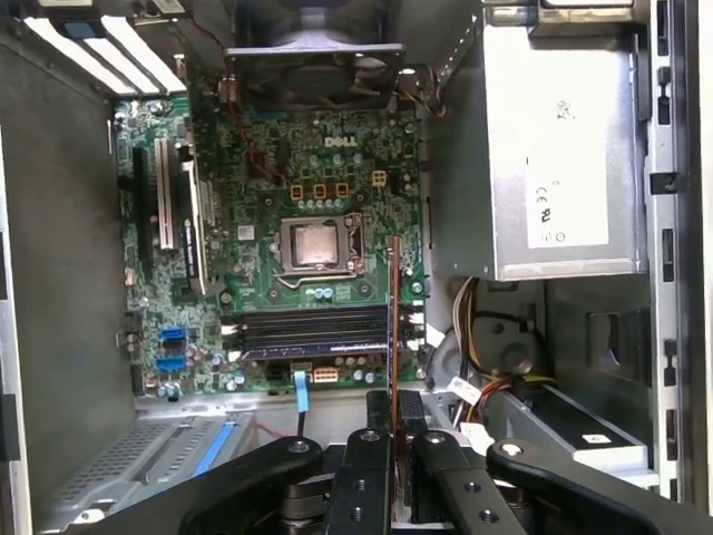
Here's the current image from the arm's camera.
Are the camera and the spot at column 646, row 144 separated by more than 20 inches? Reply YES or NO. NO.
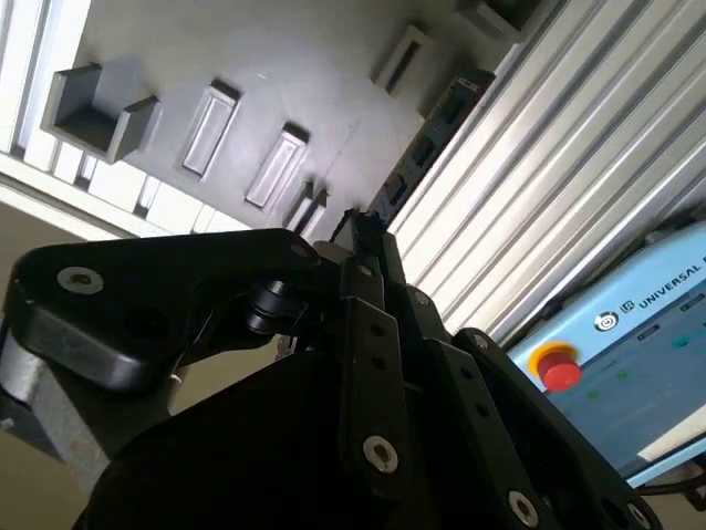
Are the camera and the spot at column 670, row 65 separated by more than 15 inches? Reply YES or NO. NO.
